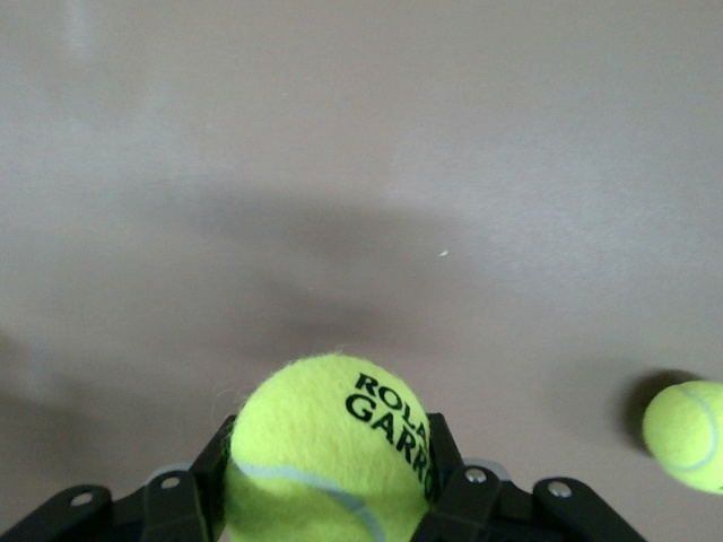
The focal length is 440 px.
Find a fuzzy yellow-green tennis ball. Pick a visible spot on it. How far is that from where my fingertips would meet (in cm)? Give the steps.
Where the fingertips would meet: pixel (335, 431), depth ≈ 16.4 cm
Fuzzy yellow-green tennis ball: pixel (330, 463), depth ≈ 10.5 cm
Ahead = object depth - fingertip depth = 10.5 - 16.4 = -5.9 cm
Right of the fingertips ≈ 0.3 cm
Down from the fingertips ≈ -1.4 cm
Distance = sqrt(ahead^2 + right^2 + down^2) = sqrt((-5.9)^2 + 0.3^2 + (-1.4)^2) = 6.1 cm
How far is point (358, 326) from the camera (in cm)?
34.2
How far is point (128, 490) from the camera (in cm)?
39.1
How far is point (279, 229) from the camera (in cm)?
34.4
